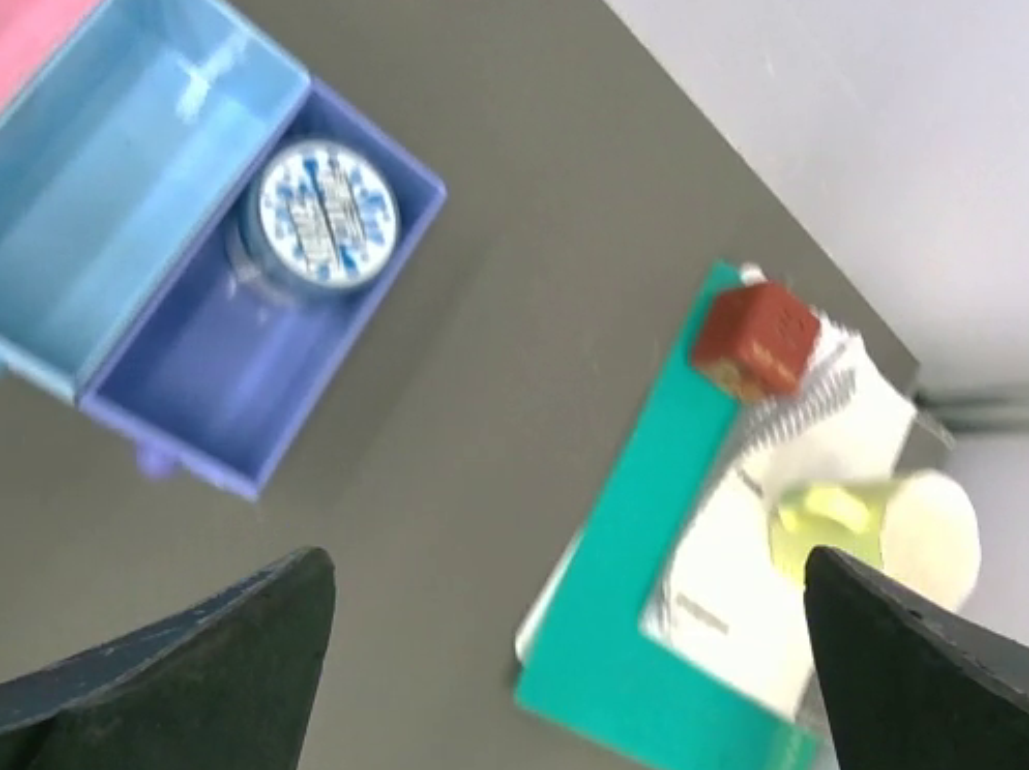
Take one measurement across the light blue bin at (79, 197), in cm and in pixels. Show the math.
True size: about 9.3 cm
Edges: (9, 108), (185, 247)
Apparent size = sqrt((185 - 9)^2 + (247 - 108)^2) = 224 px
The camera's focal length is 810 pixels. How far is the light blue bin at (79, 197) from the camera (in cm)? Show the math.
Depth = focal length * true size / apparent size = 810 * 9.3 / 224 = 33.6 cm
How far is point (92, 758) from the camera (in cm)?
7.5
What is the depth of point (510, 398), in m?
0.474
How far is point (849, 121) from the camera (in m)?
0.495
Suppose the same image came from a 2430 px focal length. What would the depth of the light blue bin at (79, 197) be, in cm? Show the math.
Depth = focal length * true size / apparent size = 2430 * 9.3 / 224 = 100.9 cm
